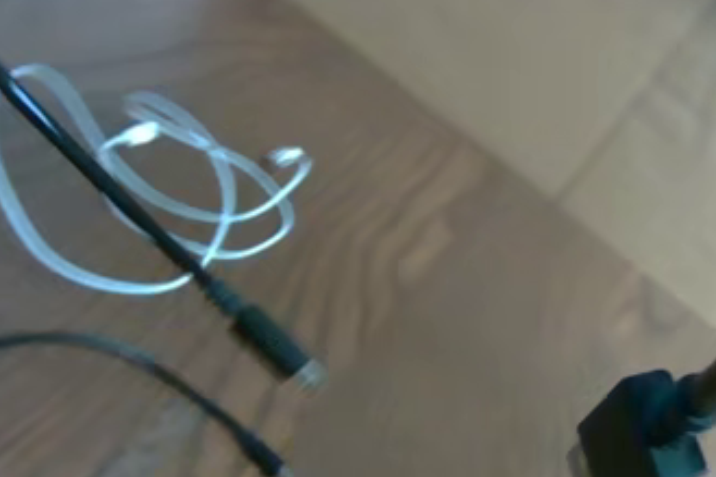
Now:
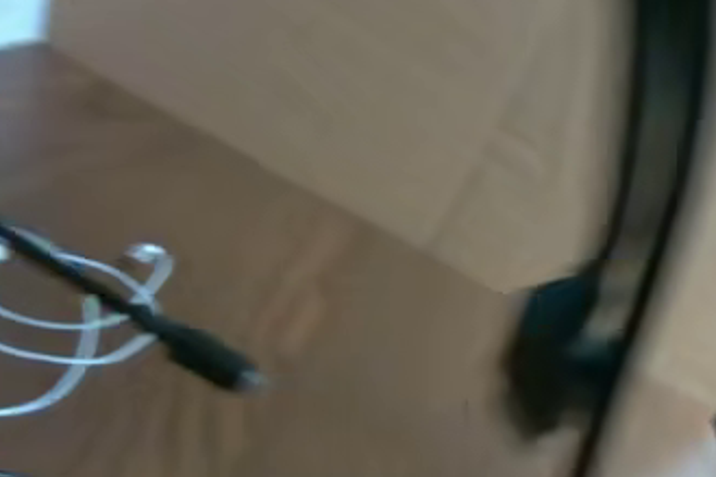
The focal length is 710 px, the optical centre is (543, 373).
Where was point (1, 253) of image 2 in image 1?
[157, 133]
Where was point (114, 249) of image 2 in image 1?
[260, 147]
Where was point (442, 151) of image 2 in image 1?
[592, 98]
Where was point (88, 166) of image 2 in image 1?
[244, 64]
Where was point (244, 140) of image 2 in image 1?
[395, 61]
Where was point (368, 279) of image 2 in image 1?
[496, 220]
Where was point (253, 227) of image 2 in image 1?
[391, 149]
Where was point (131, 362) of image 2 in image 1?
[255, 259]
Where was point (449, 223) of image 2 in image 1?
[585, 175]
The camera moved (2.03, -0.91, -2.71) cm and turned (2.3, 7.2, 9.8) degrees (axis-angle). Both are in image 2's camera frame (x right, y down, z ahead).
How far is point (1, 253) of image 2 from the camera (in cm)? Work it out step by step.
Match in image 1: (157, 133)
Lens distortion: too large to triangulate
Depth by eye ≈ 44.7 cm
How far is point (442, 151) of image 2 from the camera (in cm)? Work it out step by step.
Match in image 1: (592, 98)
Lens distortion: small
With the camera's turn undone = (592, 98) rotated by (-2.3, -7.2, -9.8) degrees = (458, 133)
Shift in y = 133 − 151 = -18 px
Pixels from centre = 133 − 373 = -240 px
Depth = (focal length × move down − pixels from centre × move ahead) ÷ shift = (710 × (-0.91) − (-240) × (-2.71)) ÷ (-18) = (-646.1 − 650.4) ÷ (-18) = -1296.5 ÷ (-18) = 72.0 cm
